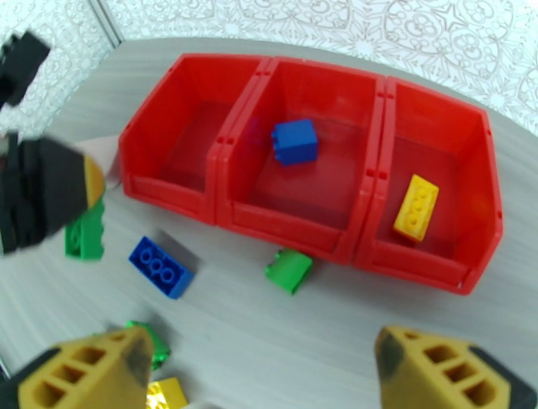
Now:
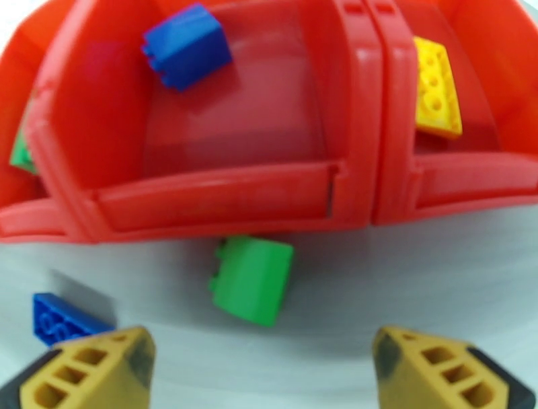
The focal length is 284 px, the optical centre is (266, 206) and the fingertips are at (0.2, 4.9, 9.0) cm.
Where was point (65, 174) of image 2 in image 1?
[224, 188]
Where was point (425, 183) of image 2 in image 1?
[379, 254]
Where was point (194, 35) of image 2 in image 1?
[302, 141]
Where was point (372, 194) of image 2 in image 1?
[353, 250]
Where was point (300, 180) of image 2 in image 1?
[325, 233]
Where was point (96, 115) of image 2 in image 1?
[243, 164]
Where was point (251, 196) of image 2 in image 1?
[303, 232]
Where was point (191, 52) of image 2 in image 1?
[298, 150]
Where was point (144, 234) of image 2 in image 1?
[247, 231]
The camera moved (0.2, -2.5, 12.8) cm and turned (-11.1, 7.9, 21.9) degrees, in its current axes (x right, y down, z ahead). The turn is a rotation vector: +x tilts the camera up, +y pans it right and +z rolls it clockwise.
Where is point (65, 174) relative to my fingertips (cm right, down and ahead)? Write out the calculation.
Same point in image 1: (224, 188)
Lens distortion: too large to triangulate
Depth: about 8.6 cm
Right of the camera: about -7.7 cm
Down from the camera: about -1.2 cm
From the fingertips = (right, down, depth) - fingertips = (-7.7, -1.2, 8.6) - (0.2, 4.9, 9.0) = (-7.9, -6.1, -0.4) cm
Between the fingers? no
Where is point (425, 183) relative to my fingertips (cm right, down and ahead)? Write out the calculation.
Same point in image 1: (379, 254)
Lens distortion: small
Corrected for the turn = (379, 254) rotated by (11.1, -7.9, -21.9) degrees = (335, 163)
Disparity in x = 335 - 425 = -90 px
Pixels from centre = 335 - 266 = 69 px
Depth = (focal length * move right - pixels from centre * move ahead) / disparity = (284 * 0.2 - 69 * 12.8) / (-90) = (56.8 - 883.2) / (-90) = -826.4 / (-90) = 9.2 cm
Right of the camera: about 5.9 cm
Down from the camera: about -0.8 cm
From the fingertips = (right, down, depth) - fingertips = (5.9, -0.8, 9.2) - (0.2, 4.9, 9.0) = (5.7, -5.7, 0.2) cm
Between the fingers? no
